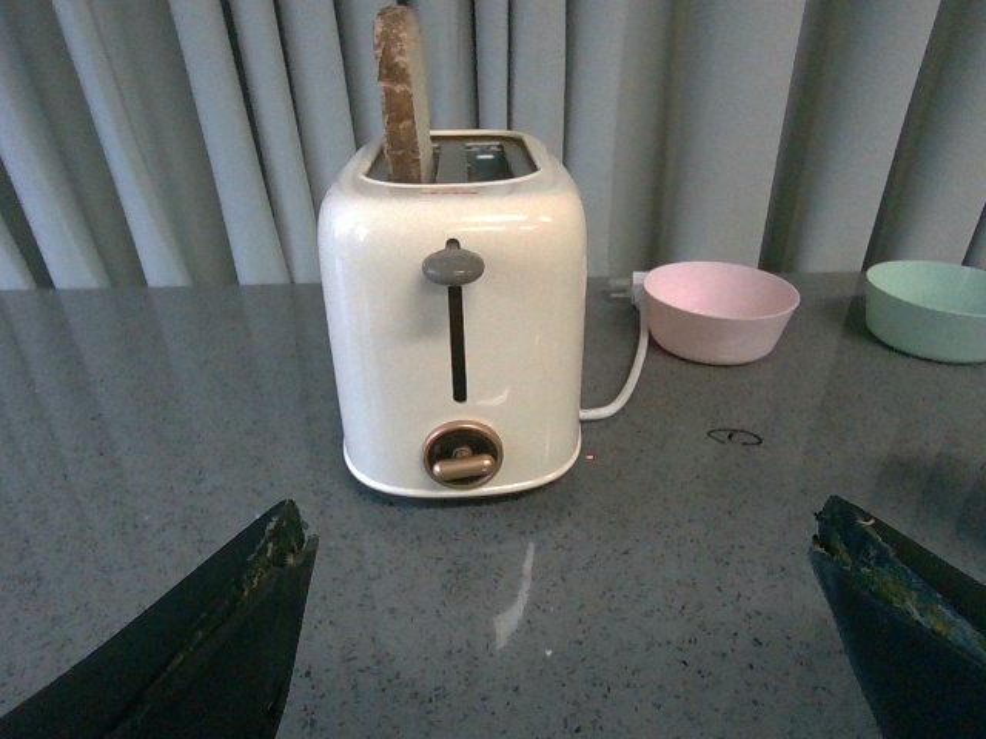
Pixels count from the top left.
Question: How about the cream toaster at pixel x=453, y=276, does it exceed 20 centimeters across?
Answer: no

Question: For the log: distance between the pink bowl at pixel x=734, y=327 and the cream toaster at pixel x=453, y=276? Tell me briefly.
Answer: Just about 27.3 centimeters.

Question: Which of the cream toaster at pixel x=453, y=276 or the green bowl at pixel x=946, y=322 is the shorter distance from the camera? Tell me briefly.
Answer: Looks like the cream toaster.

